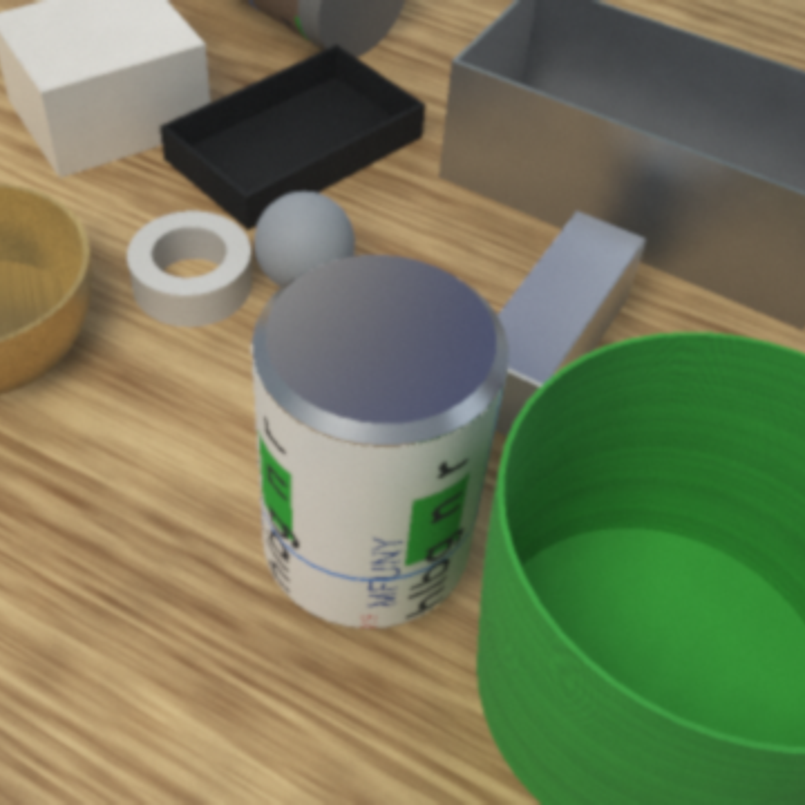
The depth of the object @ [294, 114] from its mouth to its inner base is 1.7 cm.
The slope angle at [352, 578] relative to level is 90 degrees.
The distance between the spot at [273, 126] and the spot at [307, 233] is 12.7 cm.
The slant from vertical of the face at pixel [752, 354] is 2 degrees.
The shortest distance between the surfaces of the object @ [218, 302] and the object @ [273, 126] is 1.6 cm.
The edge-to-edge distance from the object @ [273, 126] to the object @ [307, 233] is 2.0 cm.
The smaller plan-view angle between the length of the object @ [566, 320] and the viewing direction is 26 degrees.
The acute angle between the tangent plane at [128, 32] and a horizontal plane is 0 degrees.
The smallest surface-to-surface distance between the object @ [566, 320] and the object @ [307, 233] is 7.1 cm.
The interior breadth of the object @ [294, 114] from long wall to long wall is 6.2 cm.
